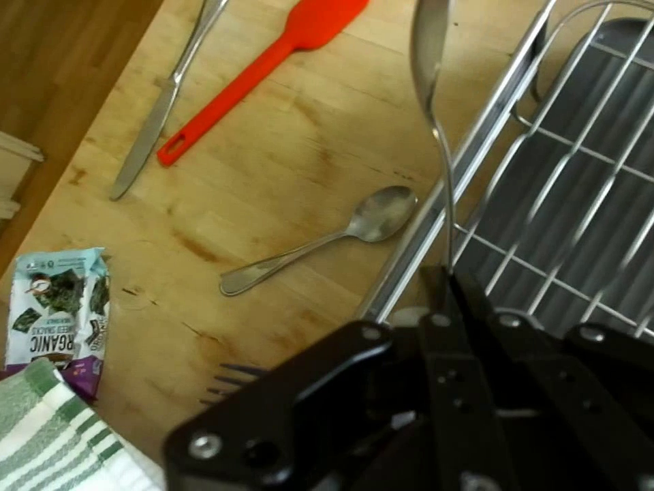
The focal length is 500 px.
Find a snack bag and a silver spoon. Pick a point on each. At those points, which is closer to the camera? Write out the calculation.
Snack bag: pixel (58, 306), depth ≈ 45.4 cm
Silver spoon: pixel (432, 57), depth ≈ 15.8 cm
Depths: 15.8 < 45.4
Closer: silver spoon
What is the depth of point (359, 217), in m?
0.423
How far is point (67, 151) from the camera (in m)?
1.727
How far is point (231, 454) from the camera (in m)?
0.084
